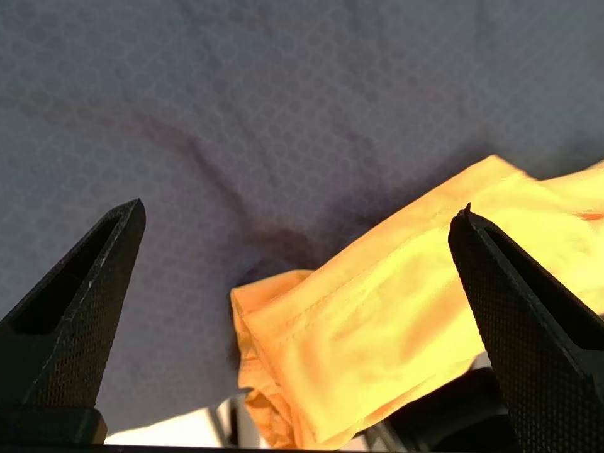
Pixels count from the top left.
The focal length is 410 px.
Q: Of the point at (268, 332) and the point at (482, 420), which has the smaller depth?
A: Comparing the point at (268, 332) and the point at (482, 420), the smaller distance from the camera belongs to the point at (268, 332).
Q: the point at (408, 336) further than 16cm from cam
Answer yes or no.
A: Yes
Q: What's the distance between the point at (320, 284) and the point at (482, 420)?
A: The straight-line distance between the point at (320, 284) and the point at (482, 420) is 37cm.
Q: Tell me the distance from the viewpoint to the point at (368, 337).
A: The distance between the lens and the point at (368, 337) is 20cm.
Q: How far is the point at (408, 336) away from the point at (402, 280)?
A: The point at (408, 336) and the point at (402, 280) sit about 3cm from each other.
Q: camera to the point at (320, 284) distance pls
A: The range from the camera to the point at (320, 284) is 20cm.
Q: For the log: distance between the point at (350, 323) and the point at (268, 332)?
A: The actual distance between the point at (350, 323) and the point at (268, 332) is close to 4cm.
